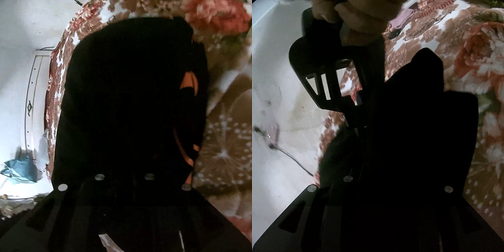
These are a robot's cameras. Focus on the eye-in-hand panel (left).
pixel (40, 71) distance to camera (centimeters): 87
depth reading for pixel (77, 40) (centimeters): 47
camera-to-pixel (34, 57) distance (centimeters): 80
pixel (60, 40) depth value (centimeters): 66
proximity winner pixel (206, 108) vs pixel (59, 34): pixel (206, 108)
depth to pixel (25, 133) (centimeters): 87
